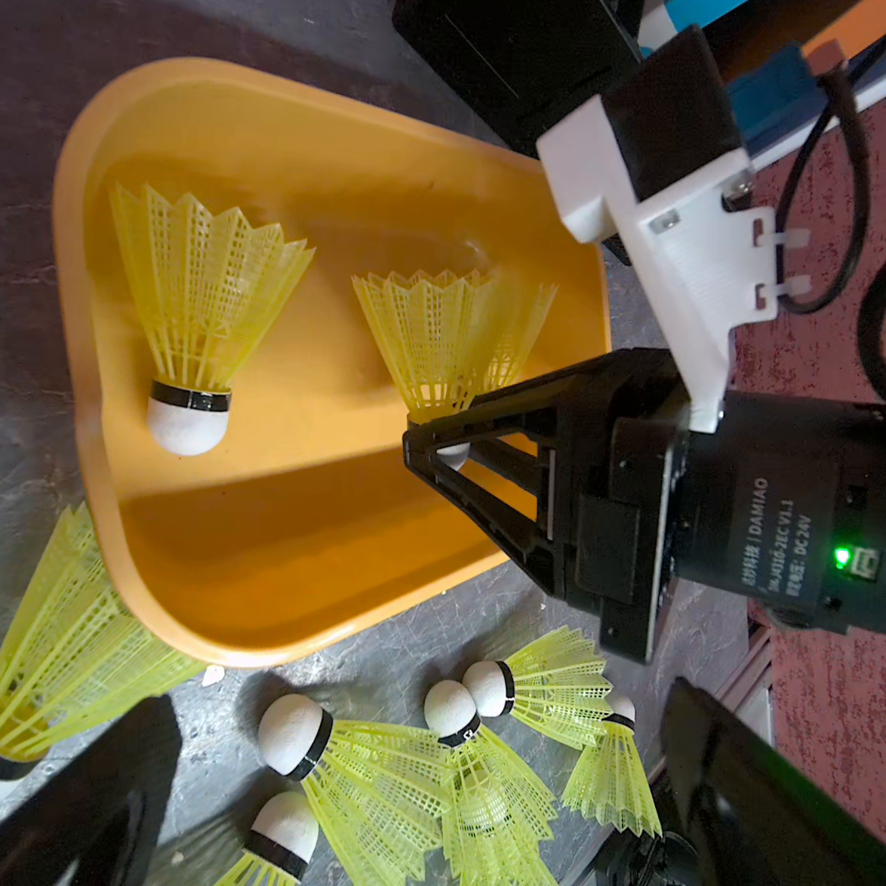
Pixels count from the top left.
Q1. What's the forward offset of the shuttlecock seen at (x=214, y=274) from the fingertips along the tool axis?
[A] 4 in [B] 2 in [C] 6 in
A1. A

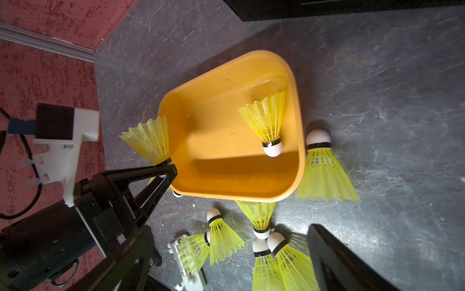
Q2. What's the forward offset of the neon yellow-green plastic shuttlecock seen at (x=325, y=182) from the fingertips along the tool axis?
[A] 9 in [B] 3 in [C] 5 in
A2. B

